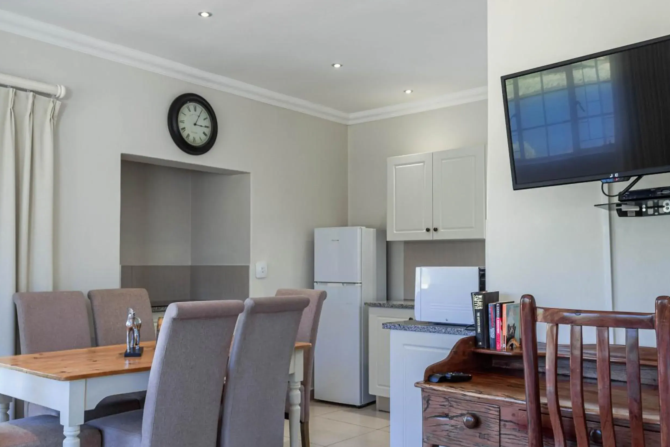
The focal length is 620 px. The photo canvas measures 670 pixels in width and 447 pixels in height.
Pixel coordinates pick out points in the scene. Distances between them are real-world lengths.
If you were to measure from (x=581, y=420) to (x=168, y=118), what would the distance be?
343cm

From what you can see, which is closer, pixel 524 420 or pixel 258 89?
pixel 524 420

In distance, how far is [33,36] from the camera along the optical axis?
365cm

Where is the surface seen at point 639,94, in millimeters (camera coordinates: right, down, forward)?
(1100, -464, 2305)

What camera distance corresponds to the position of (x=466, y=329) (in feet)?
9.32

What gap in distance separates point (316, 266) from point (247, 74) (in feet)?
5.55

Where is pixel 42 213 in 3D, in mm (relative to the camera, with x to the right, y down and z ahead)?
(-1699, -61, 3554)

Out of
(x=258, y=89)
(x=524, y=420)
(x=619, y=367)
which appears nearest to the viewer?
(x=524, y=420)

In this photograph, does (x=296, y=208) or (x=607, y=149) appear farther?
(x=296, y=208)

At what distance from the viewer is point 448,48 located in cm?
413

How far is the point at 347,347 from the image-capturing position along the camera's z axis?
200 inches

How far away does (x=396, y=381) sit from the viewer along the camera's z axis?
306cm

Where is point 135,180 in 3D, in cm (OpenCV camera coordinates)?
(-166, -35, 513)

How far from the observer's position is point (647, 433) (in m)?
1.86

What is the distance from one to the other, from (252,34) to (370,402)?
3.08 meters

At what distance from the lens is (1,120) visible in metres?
3.46

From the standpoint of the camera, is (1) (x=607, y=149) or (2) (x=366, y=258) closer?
(1) (x=607, y=149)

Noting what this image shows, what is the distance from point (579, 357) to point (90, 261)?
3.08 metres

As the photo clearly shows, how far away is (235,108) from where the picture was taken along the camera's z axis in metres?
4.89

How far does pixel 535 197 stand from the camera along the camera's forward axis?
9.52 ft

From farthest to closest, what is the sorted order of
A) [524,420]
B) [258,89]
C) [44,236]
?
1. [258,89]
2. [44,236]
3. [524,420]

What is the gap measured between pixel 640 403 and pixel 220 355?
1.55 metres

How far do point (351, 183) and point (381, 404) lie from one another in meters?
2.06
